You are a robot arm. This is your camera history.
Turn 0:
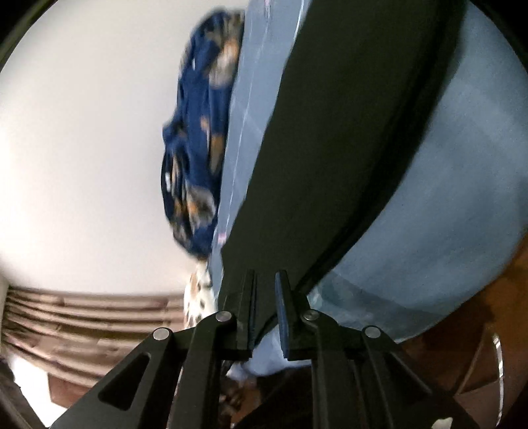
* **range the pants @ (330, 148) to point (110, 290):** 160.4cm
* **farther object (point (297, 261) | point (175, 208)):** point (175, 208)
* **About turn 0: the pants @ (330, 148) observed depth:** 12.1cm
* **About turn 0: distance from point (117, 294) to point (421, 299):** 167.1cm
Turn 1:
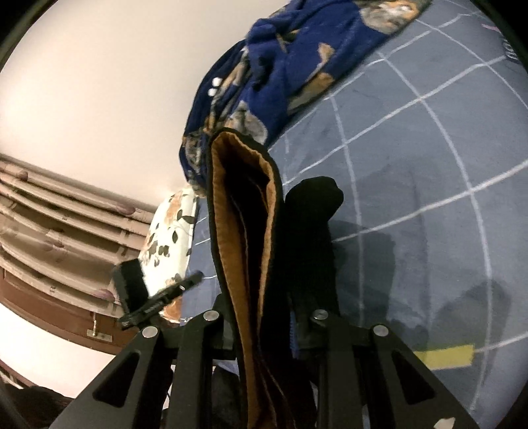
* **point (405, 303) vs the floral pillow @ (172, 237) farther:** the floral pillow @ (172, 237)
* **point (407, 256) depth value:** 14.3cm
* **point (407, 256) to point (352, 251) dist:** 6.3cm
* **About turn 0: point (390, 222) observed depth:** 9.2cm
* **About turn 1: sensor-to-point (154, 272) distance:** 80.1cm
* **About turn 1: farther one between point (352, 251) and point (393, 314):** point (352, 251)
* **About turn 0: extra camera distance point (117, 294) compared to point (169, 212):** 51.0cm
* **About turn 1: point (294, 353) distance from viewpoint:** 6.6cm
